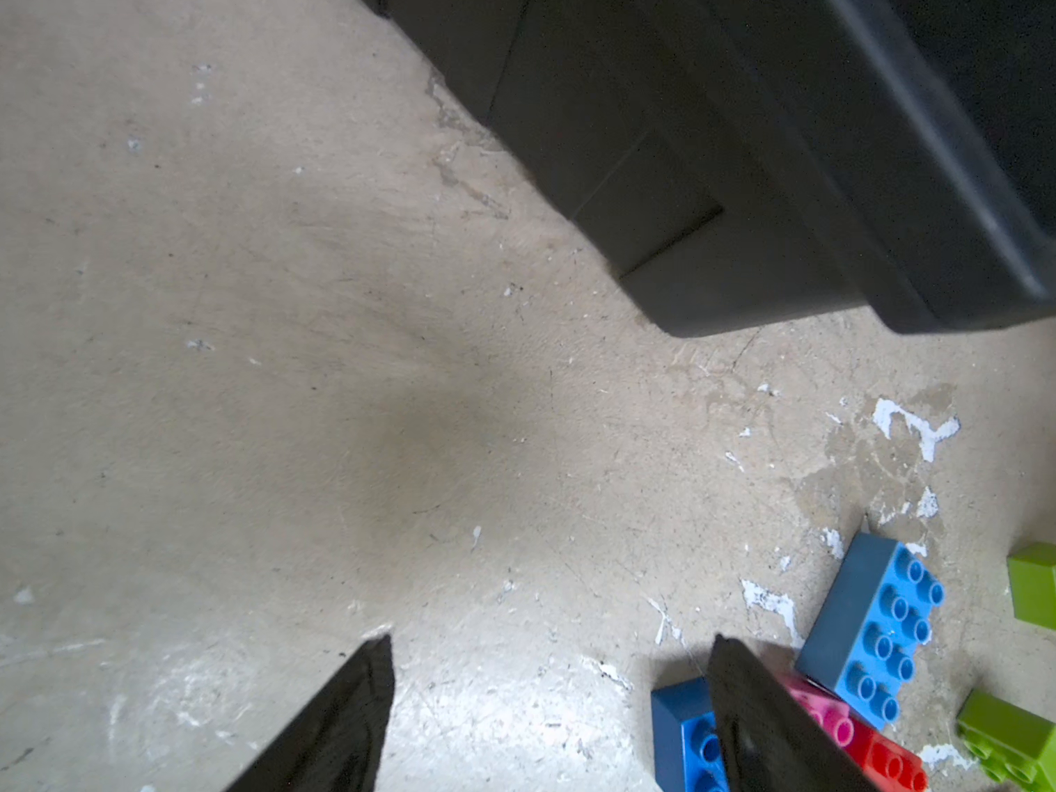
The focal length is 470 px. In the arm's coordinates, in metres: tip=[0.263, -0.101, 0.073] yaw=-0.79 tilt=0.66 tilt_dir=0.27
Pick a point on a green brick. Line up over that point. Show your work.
Green brick: at (1019, 745)
Where the gripper would land: (491, 584)
Error right in the image ≈ 0.230 m
Error up in the image ≈ -0.082 m
Image right, in the arm's axes = (cos(yaw), sin(yaw)) = (cos(-0.79), sin(-0.79)) = (0.704, -0.710)
Image up, in the arm's axes = (-sin(yaw), cos(yaw)) = (0.710, 0.704)
Move = error right · image right + error up · image up = 0.230 · (0.704, -0.710) + (-0.082) · (0.710, 0.704) = (0.104, -0.221) m
Goal = tip + move = (0.263, -0.101) + (0.104, -0.221) = (0.367, -0.322) m
Length of the move = √(0.104² + (-0.221)²) = 0.244 m
Lined up before the move (within 0.02 m)? 0.244 ≥ 0.02, so no
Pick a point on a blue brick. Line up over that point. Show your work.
Blue brick: at (871, 629)
Where the gripper would land: (491, 584)
Error right in the image ≈ 0.148 m
Error up in the image ≈ -0.025 m
Image right, in the arm's axes = (cos(yaw), sin(yaw)) = (cos(-0.79), sin(-0.79)) = (0.704, -0.710)
Image up, in the arm's axes = (-sin(yaw), cos(yaw)) = (0.710, 0.704)
Move = error right · image right + error up · image up = 0.148 · (0.704, -0.710) + (-0.025) · (0.710, 0.704) = (0.086, -0.123) m
Goal = tip + move = (0.263, -0.101) + (0.086, -0.123) = (0.349, -0.224) m
Length of the move = √(0.086² + (-0.123)²) = 0.150 m
Lined up before the move (within 0.02 m)? 0.150 ≥ 0.02, so no
